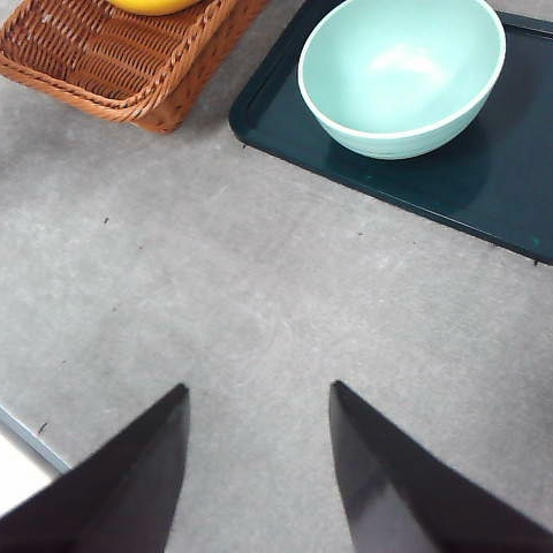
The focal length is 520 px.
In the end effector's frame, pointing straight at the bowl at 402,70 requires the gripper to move up.
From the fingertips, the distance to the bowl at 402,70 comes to 12.4 inches.
